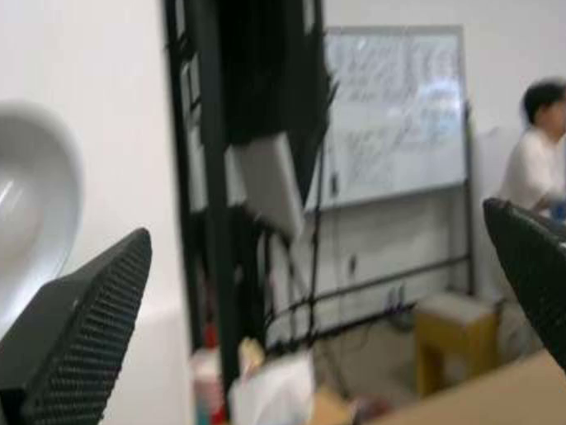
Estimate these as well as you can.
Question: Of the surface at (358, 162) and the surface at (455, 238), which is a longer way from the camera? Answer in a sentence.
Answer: Comparing the surface at (455, 238) and the surface at (358, 162), the more distant object is the surface at (455, 238).

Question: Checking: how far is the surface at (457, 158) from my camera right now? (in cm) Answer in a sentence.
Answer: From the lens, the surface at (457, 158) is about 306 centimetres away.

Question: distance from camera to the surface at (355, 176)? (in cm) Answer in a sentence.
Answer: By my estimate, the surface at (355, 176) is 271 centimetres from the camera.

